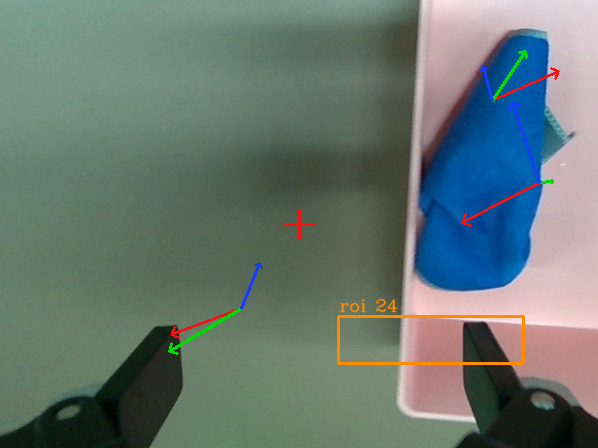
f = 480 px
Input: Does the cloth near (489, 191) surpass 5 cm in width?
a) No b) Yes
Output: b
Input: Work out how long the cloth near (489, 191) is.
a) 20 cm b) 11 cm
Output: a
